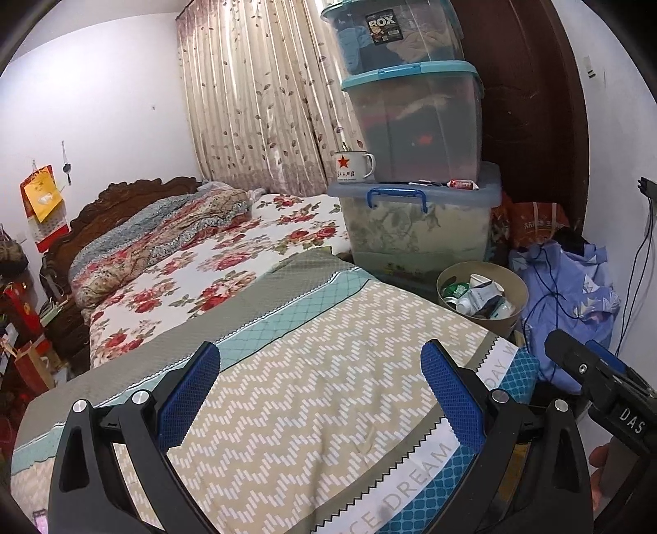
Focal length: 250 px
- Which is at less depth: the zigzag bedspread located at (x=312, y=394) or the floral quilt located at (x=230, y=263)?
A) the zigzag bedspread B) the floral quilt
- A
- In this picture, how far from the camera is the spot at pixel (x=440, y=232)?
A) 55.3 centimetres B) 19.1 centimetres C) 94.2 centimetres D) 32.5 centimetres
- A
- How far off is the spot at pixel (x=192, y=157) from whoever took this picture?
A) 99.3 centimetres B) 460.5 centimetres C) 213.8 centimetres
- C
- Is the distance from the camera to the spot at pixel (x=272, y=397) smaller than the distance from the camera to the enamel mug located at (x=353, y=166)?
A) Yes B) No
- A
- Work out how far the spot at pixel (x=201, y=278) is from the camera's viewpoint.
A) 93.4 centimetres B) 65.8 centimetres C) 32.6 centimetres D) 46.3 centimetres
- A
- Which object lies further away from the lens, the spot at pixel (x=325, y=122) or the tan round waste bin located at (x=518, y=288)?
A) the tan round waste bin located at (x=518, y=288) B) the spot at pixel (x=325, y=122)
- B
